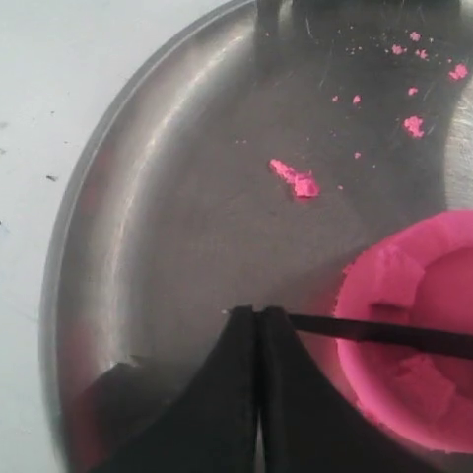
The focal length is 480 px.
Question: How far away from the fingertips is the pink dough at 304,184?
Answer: Approx. 2.6 inches

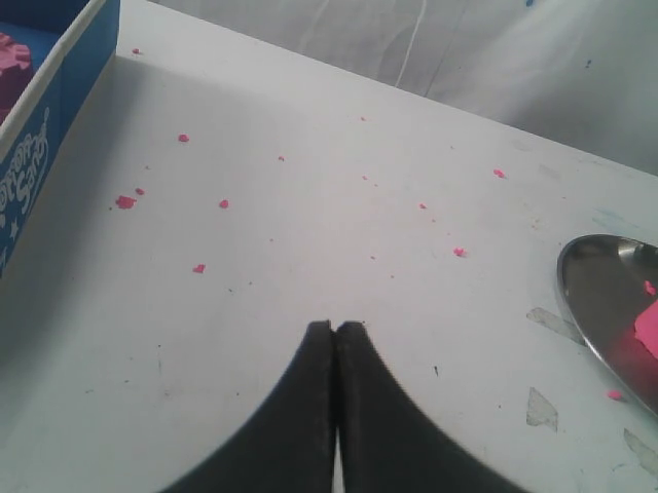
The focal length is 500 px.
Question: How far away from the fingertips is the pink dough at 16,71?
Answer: Approx. 15.4 inches

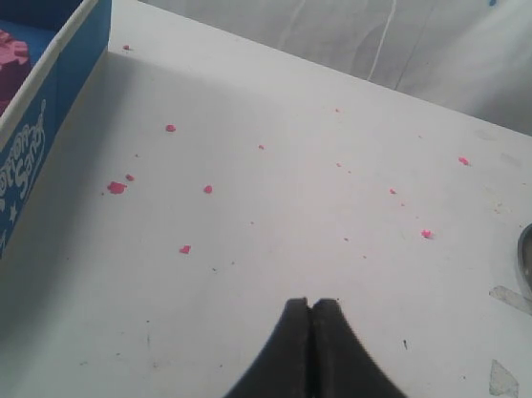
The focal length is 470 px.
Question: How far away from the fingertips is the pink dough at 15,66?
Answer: Approx. 15.4 inches

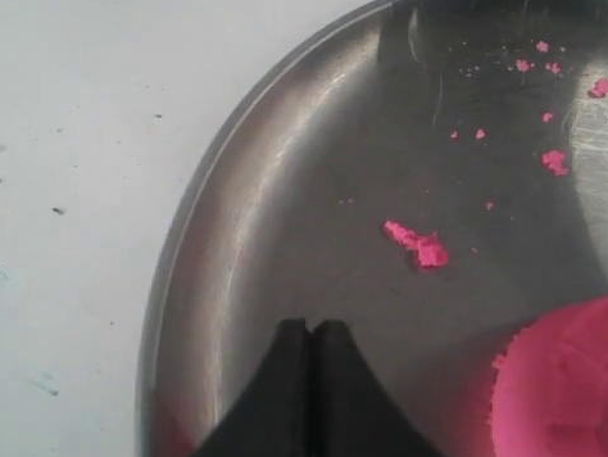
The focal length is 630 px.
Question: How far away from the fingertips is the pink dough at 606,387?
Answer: Approx. 2.5 inches

